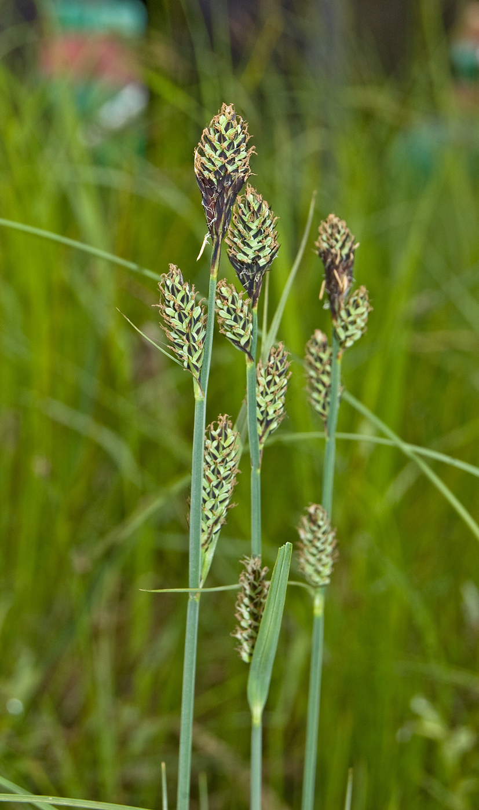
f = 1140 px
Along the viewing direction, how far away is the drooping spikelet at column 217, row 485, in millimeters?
136 millimeters.
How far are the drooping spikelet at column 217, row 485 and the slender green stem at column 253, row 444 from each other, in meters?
0.007 meters.
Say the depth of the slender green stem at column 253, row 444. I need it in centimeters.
13.7 centimeters.
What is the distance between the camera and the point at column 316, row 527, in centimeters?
15.2 centimeters.
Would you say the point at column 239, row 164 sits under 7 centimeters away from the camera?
Nope.
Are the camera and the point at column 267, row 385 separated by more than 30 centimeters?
Nope.
